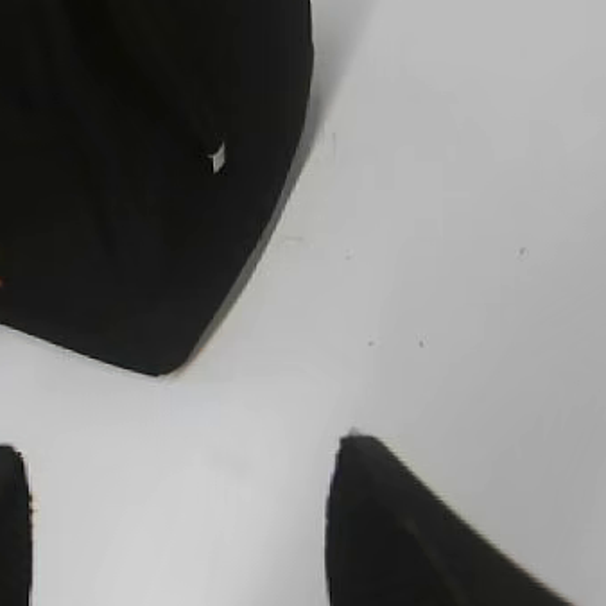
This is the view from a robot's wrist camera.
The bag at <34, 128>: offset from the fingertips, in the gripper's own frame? 3.6cm left; 2.5cm up; 13.6cm forward
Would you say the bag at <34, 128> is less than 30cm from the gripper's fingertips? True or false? True
